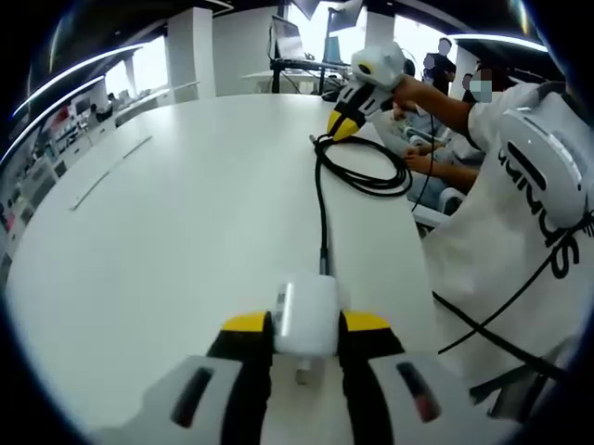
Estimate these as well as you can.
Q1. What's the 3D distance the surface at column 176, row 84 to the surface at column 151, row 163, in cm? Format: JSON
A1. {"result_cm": 460.4}

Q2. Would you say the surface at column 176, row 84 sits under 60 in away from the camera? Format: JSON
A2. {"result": false}

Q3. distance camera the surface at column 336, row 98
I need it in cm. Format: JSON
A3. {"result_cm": 57.8}

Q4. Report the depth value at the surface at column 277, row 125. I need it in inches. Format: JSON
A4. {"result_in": 14.7}

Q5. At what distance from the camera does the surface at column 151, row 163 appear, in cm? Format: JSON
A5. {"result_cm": 27.4}

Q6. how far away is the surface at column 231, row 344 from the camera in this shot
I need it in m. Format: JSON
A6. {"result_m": 0.068}

